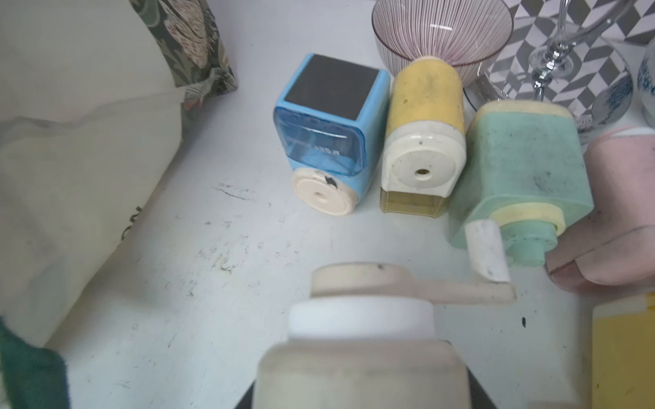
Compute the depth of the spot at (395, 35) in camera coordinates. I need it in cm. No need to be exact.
Maybe 25 cm.
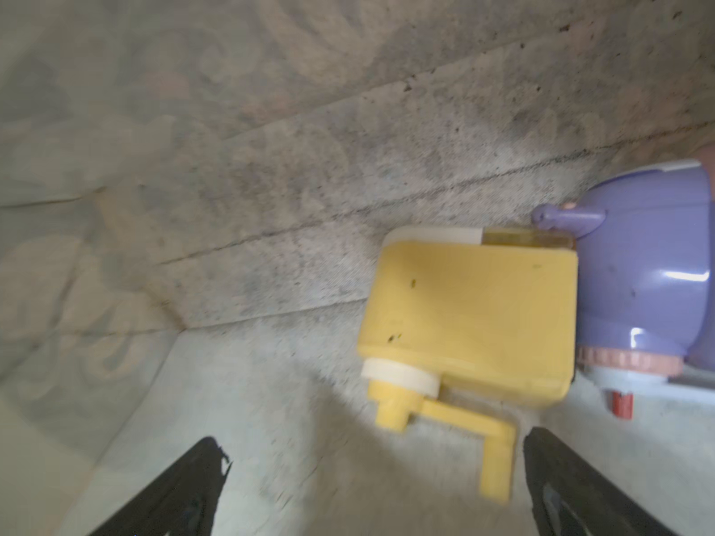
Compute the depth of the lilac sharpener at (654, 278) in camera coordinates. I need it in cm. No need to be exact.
Maybe 12 cm.
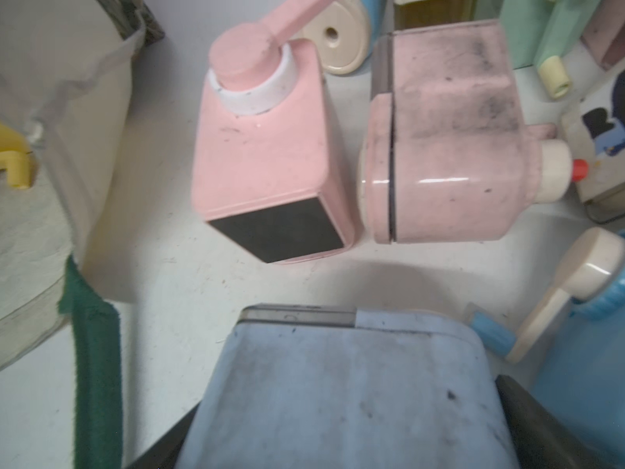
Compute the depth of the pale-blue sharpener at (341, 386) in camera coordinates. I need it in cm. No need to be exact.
Maybe 6 cm.
